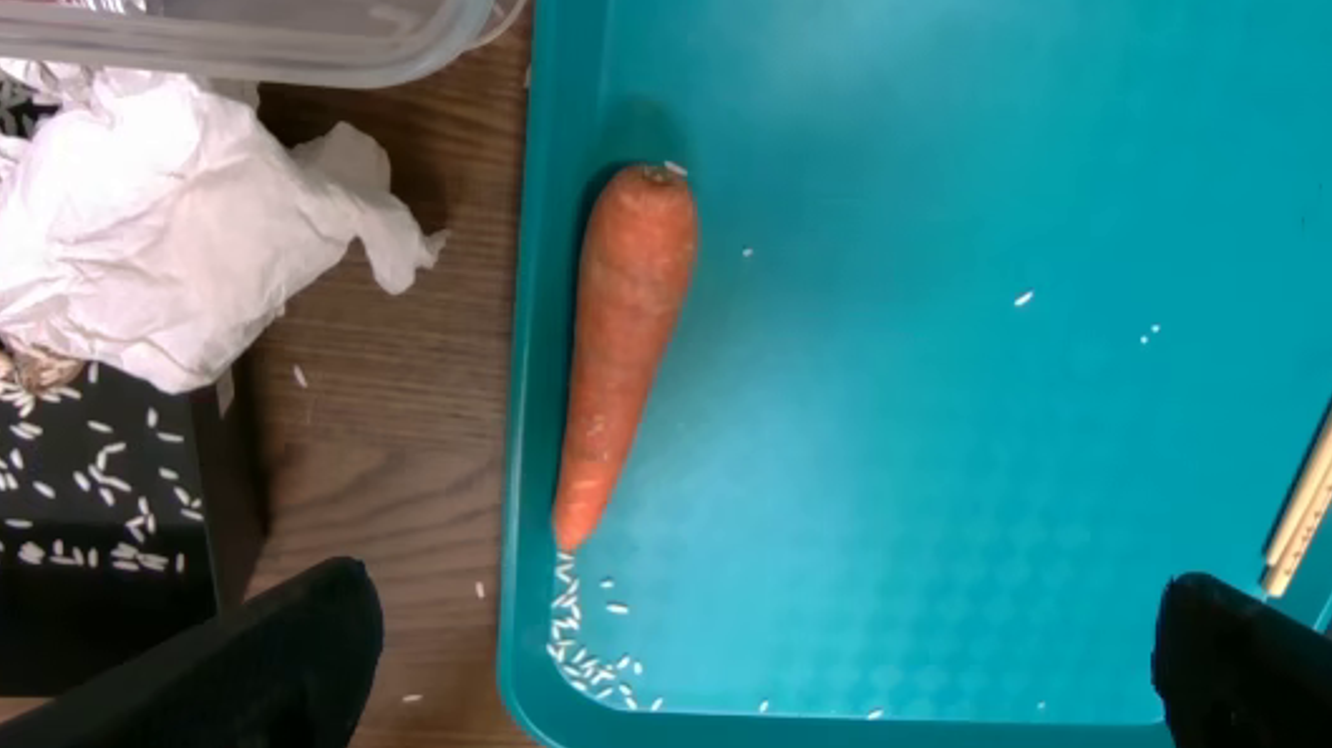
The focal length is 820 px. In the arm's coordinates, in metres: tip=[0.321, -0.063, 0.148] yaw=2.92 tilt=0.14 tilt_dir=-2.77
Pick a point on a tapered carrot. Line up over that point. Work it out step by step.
Tapered carrot: pixel (643, 238)
Going straight down, the gripper lands at: (705, 235)
Error right in the image ≈ -0.016 m
Error up in the image ≈ 0.008 m
Image right, in the arm's axes = (cos(yaw), sin(yaw)) = (cos(2.92), sin(2.92)) = (-0.976, 0.220)
Image up, in the arm's axes = (-sin(yaw), cos(yaw)) = (-0.220, -0.976)
Move = error right · image right + error up · image up = -0.016 · (-0.976, 0.220) + 0.008 · (-0.220, -0.976) = (0.014, -0.011) m
Target = tip + move = (0.321, -0.063) + (0.014, -0.011) = (0.335, -0.074) m
Distance to move = √(0.014² + (-0.011)²) = 0.018 m
Lined up before the move (within 0.02 m)? 0.018 < 0.02, so yes
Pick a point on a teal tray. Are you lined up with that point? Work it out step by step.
Teal tray: pixel (1056, 96)
Going straight down, the gripper lands at: (705, 235)
Error right in the image ≈ 0.100 m
Error up in the image ≈ 0.039 m
Image right, in the arm's axes = (cos(yaw), sin(yaw)) = (cos(2.92), sin(2.92)) = (-0.976, 0.220)
Image up, in the arm's axes = (-sin(yaw), cos(yaw)) = (-0.220, -0.976)
Move = error right · image right + error up · image up = 0.100 · (-0.976, 0.220) + 0.039 · (-0.220, -0.976) = (-0.106, -0.016) m
Target = tip + move = (0.321, -0.063) + (-0.106, -0.016) = (0.215, -0.079) m
Distance to move = √((-0.106)² + (-0.016)²) = 0.107 m
Lined up (within 0.02 m)? 0.107 ≥ 0.02, so no
